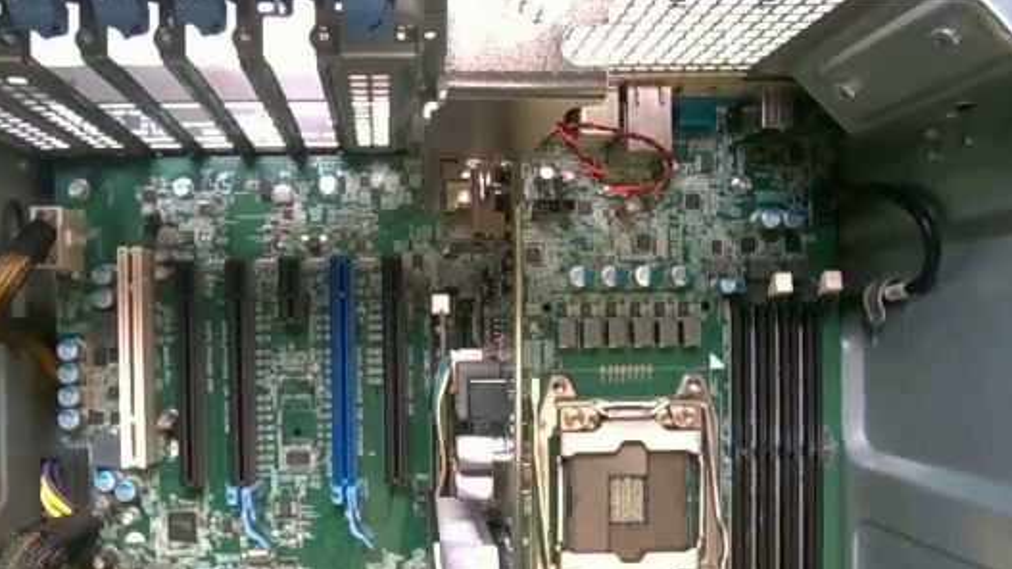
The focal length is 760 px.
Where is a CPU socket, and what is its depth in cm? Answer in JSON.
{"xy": [628, 471], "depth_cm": 30.8}
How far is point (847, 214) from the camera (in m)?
0.307
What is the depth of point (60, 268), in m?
0.284
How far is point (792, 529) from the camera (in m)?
0.310
